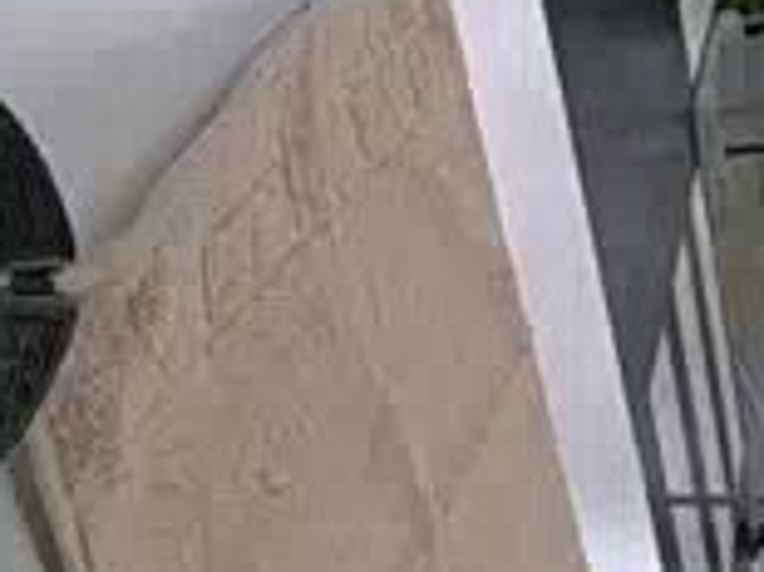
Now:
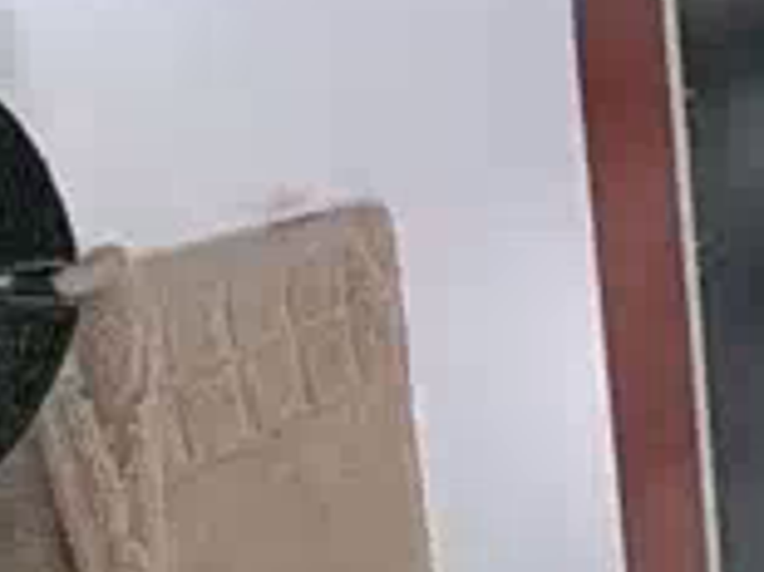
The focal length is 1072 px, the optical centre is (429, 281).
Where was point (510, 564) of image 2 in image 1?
[518, 222]
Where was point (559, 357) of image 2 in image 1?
[518, 29]
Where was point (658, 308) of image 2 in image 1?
hidden
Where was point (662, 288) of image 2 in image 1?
hidden
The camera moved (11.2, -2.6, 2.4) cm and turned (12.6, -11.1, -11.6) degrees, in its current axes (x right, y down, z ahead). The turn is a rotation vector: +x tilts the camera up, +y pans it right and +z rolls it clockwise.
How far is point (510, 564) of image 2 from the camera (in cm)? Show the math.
In image 1: (518, 222)
Lens distortion: small
With the camera's turn undone = (518, 222) rotated by (-12.6, 11.1, 11.6) degrees = (722, 503)
Disparity in x = 722 - 510 = 212 px
Pixels from centre = 722 - 429 = 293 px
Depth = (focal length · move right - pixels from centre · move ahead) / disparity = (1072 · 11.2 - 293 · 2.4) / 212 = (12006.4 - 703.2) / 212 = 11303.2 / 212 = 53.3 cm
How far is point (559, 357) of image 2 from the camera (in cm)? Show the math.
In image 1: (518, 29)
Lens distortion: small
With the camera's turn undone = (518, 29) rotated by (-12.6, 11.1, 11.6) degrees = (754, 308)
Disparity in x = 754 - 559 = 195 px
Pixels from centre = 754 - 429 = 325 px
Depth = (focal length · move right - pixels from centre · move ahead) / disparity = (1072 · 11.2 - 325 · 2.4) / 195 = (12006.4 - 780) / 195 = 11226.4 / 195 = 57.6 cm
